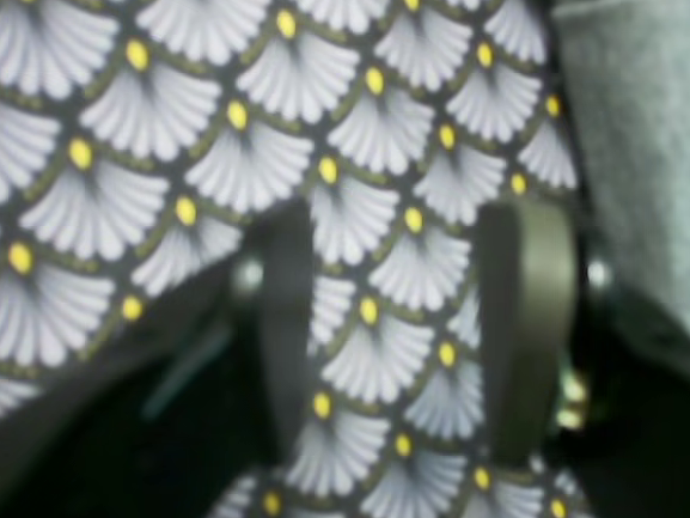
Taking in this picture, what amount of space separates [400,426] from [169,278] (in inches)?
2.91

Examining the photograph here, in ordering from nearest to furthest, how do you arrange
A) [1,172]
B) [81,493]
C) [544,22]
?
[81,493] → [1,172] → [544,22]

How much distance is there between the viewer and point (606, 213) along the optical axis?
0.188m

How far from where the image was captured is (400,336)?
180 millimetres

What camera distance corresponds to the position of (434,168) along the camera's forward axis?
0.183 meters

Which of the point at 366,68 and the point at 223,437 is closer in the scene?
the point at 223,437

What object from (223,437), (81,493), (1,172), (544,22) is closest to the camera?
(81,493)

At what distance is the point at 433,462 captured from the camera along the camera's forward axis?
183mm

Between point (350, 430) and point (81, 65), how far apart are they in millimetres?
113

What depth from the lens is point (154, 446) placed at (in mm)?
80

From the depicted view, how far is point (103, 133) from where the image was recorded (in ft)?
0.531

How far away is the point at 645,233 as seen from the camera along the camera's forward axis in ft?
0.596

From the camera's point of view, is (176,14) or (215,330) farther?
(176,14)

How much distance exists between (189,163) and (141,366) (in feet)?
0.312

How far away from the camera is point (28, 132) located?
157 mm

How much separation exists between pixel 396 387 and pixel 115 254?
81 mm

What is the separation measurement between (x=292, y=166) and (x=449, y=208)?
46 mm

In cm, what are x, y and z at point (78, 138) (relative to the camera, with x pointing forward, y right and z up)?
(16.0, -6.2, 2.8)

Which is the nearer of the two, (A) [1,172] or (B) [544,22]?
(A) [1,172]

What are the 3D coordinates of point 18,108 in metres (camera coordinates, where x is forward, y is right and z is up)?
(0.157, -0.074, 0.034)

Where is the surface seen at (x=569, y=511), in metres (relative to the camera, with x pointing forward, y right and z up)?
(0.194, 0.070, -0.079)

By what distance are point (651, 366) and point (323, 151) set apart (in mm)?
116

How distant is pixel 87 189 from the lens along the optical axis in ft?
0.527
